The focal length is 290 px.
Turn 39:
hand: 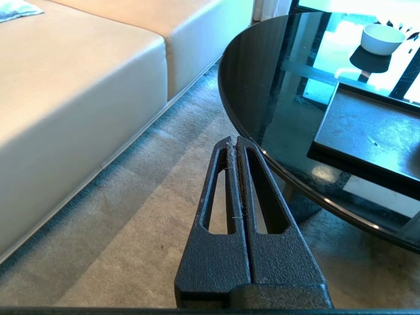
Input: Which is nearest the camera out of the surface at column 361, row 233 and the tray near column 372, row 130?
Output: The tray near column 372, row 130
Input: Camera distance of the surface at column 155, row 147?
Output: 115.0 cm
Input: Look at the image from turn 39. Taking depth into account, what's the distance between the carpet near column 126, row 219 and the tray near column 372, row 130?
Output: 73.1 cm
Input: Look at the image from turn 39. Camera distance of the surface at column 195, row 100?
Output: 137.1 cm
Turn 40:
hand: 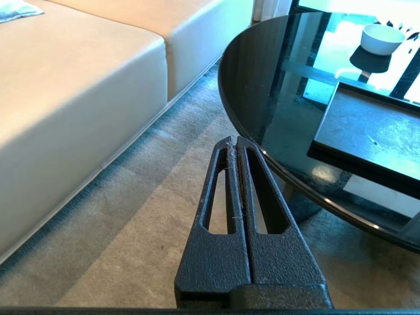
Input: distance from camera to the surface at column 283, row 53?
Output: 81.8 cm
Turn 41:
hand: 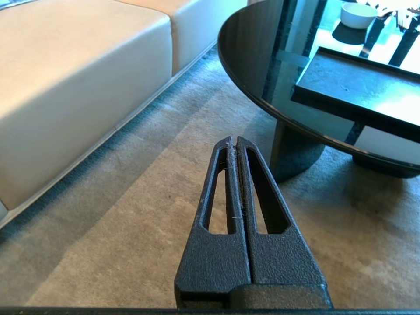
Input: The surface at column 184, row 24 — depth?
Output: 116.2 cm
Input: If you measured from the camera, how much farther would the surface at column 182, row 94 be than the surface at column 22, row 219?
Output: 50.5 cm
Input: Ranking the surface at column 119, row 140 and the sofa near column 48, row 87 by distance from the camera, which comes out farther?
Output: The surface at column 119, row 140
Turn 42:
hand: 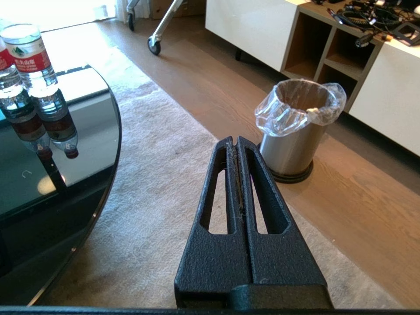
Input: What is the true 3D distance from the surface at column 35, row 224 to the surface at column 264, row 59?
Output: 131.5 cm
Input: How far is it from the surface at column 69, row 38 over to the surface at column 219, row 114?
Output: 113.0 cm
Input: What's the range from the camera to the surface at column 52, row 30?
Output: 182.8 cm
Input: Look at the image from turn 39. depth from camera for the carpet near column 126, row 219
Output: 92.1 cm
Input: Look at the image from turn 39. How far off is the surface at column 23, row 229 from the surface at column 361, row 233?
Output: 97.5 cm
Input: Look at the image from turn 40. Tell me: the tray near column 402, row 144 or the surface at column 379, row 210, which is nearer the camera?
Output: The surface at column 379, row 210
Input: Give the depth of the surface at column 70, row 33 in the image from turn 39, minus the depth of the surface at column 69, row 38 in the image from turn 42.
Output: -89.2 cm
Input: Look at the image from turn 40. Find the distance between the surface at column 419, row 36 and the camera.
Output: 95.7 cm
